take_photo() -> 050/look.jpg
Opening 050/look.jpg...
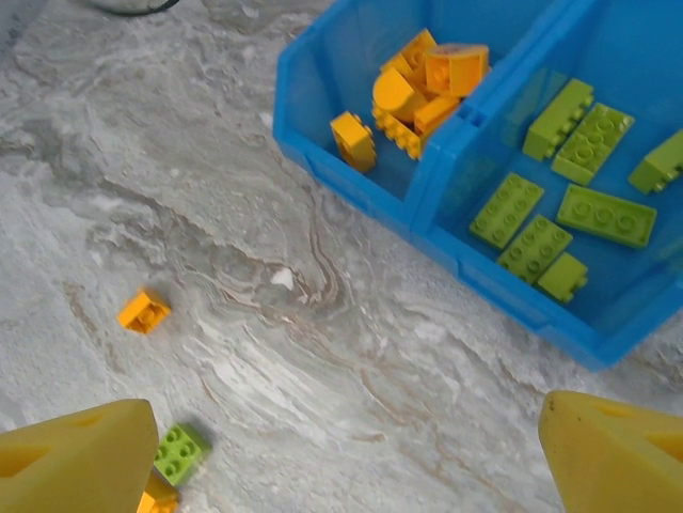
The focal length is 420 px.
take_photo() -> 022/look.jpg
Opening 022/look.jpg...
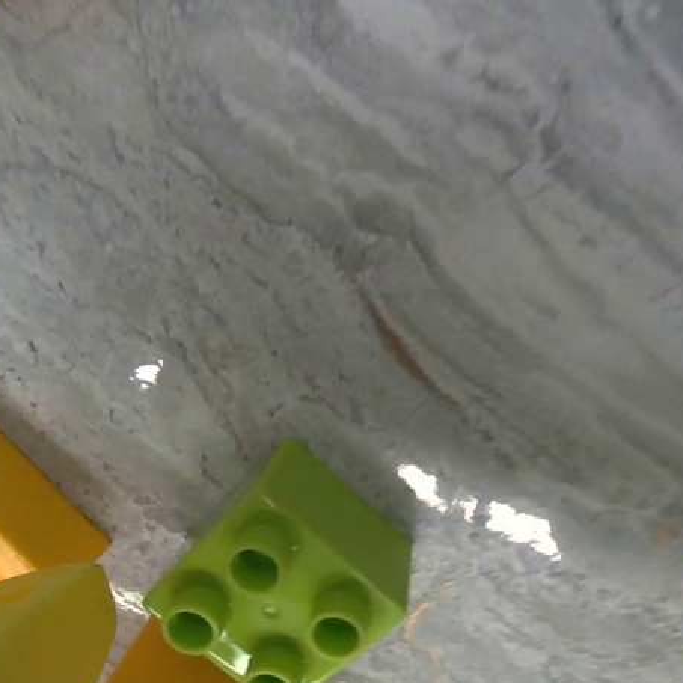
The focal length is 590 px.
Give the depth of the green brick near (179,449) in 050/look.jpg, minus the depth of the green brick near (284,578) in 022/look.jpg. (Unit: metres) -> 0.22 meters
